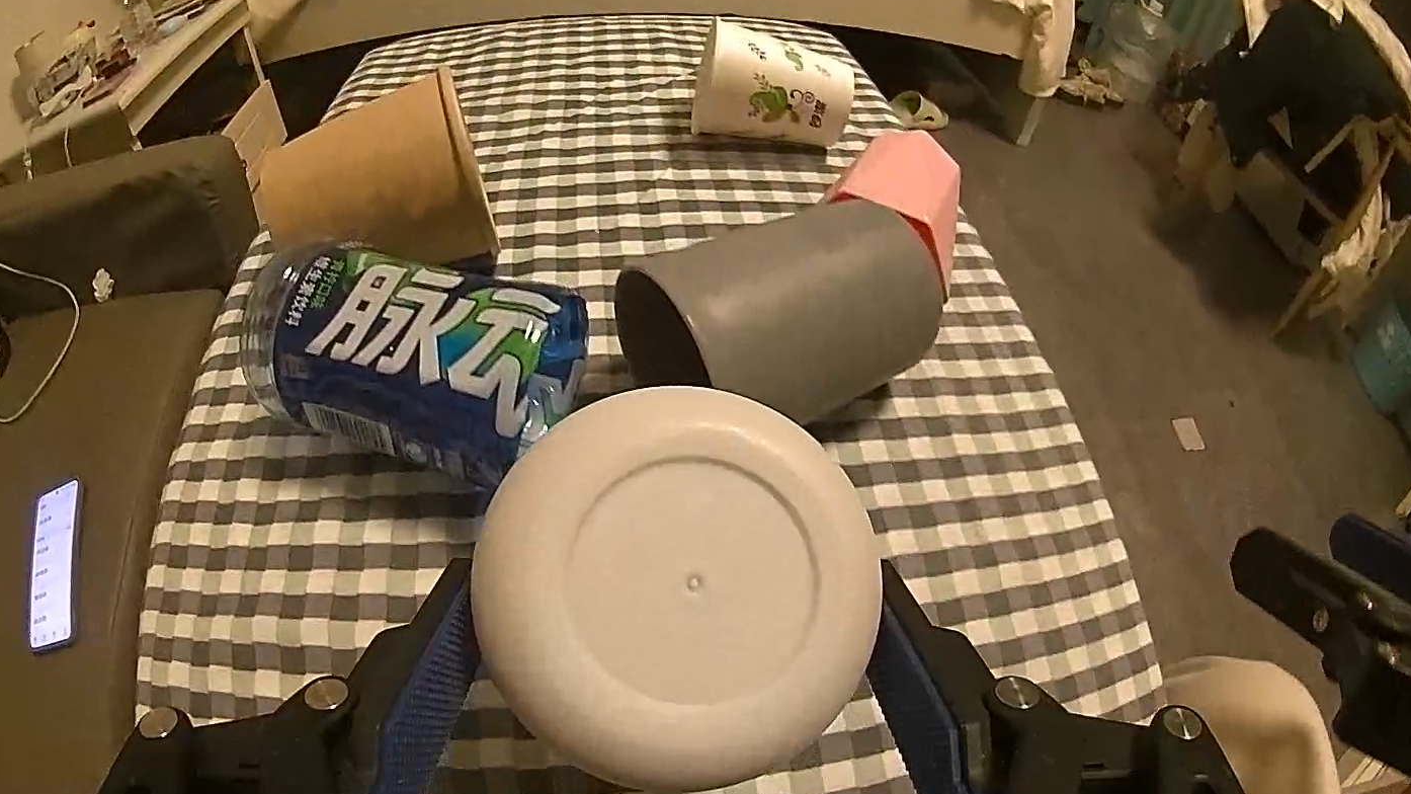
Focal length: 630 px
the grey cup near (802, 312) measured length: 11.5 cm
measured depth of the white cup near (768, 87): 29.0 cm
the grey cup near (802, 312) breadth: 6.5 cm
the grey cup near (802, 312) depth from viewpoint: 18.0 cm
